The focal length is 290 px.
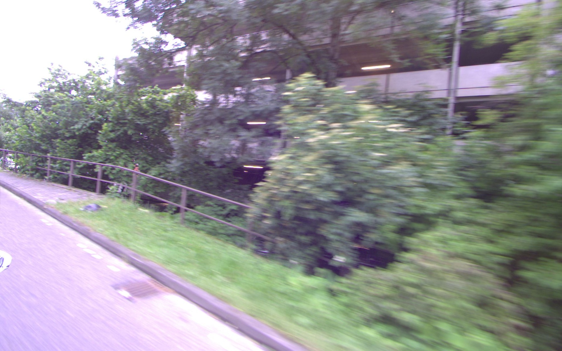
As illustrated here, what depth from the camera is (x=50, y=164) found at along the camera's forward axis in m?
11.6

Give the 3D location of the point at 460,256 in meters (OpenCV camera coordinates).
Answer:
(2.30, 0.92, 3.74)

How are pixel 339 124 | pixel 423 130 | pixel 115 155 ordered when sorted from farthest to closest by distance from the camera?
pixel 115 155 > pixel 423 130 > pixel 339 124

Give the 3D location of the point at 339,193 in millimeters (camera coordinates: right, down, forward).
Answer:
(978, 166, 4931)

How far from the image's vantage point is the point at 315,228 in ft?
17.1

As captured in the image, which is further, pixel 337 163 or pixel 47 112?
pixel 47 112

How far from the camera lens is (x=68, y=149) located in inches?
460

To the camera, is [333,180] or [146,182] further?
[146,182]

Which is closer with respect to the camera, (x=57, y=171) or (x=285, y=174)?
(x=285, y=174)

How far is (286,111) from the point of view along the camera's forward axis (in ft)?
18.6

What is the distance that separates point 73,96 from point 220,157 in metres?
8.29

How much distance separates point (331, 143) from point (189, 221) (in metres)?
5.56

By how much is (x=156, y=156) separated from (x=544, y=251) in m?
13.1

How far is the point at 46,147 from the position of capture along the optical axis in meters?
12.1

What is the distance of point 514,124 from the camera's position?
4.69 metres

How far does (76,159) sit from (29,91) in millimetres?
4682

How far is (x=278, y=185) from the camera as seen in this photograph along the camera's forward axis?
5333 mm

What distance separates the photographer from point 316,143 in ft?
17.5

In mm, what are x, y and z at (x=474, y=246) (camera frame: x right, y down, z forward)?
(2514, 800, 3780)

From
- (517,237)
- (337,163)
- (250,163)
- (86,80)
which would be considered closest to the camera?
(517,237)

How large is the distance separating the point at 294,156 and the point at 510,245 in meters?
3.47

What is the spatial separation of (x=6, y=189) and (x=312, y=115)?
1121 cm

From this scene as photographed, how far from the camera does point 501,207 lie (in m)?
5.23
